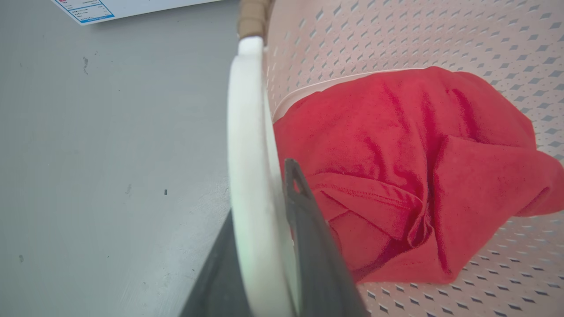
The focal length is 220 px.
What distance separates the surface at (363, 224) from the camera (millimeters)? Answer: 203 mm
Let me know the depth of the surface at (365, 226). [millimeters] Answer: 203 mm
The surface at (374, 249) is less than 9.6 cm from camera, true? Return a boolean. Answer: false
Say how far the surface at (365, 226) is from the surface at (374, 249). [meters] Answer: 0.023 m
